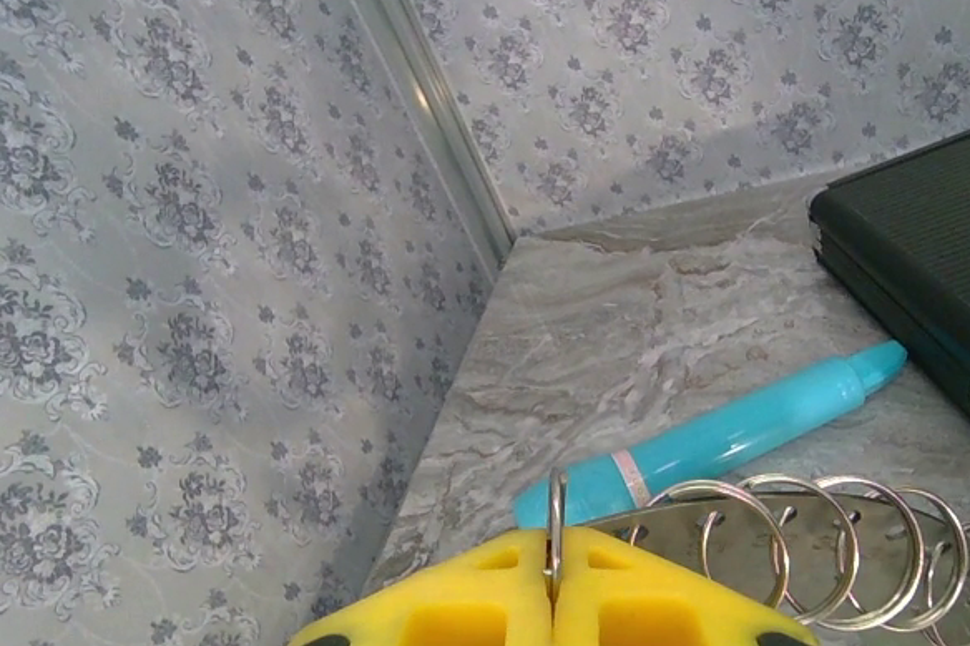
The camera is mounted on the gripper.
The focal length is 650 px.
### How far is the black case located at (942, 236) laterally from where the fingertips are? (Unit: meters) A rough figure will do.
0.22 m to the right

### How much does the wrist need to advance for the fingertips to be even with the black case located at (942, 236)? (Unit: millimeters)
approx. 275 mm

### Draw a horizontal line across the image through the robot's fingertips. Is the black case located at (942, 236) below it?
no

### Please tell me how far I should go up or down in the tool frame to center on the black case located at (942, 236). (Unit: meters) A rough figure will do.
0.04 m down

